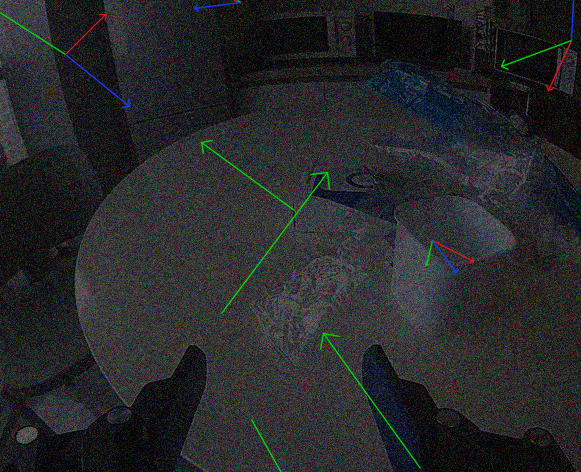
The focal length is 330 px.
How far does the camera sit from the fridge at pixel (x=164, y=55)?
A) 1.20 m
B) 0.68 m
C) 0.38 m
A) 1.20 m
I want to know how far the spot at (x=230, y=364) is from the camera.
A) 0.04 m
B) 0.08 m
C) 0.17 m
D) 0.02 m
C) 0.17 m
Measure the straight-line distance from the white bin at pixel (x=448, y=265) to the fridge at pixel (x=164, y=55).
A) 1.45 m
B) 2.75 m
A) 1.45 m
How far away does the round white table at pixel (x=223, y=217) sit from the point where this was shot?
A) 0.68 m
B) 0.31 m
B) 0.31 m
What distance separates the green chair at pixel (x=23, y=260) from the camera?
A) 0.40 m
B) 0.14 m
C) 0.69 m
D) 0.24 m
C) 0.69 m
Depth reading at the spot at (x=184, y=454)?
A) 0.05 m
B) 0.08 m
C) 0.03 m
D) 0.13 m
D) 0.13 m
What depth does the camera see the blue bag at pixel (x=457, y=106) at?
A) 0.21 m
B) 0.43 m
A) 0.21 m
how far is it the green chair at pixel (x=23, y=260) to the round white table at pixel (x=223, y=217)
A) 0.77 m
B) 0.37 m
A) 0.77 m
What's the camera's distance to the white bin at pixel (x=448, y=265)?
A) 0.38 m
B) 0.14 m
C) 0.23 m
B) 0.14 m
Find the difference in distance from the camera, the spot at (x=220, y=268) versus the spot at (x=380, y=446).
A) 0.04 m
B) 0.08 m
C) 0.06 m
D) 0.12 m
D) 0.12 m
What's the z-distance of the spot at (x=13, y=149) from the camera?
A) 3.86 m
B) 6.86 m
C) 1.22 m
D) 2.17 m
C) 1.22 m
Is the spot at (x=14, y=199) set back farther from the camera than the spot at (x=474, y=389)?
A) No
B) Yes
B) Yes
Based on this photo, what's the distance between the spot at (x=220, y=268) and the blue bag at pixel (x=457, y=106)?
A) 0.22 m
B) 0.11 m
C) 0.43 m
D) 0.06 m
A) 0.22 m
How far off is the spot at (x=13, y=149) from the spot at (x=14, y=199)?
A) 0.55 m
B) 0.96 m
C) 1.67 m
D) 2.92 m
B) 0.96 m
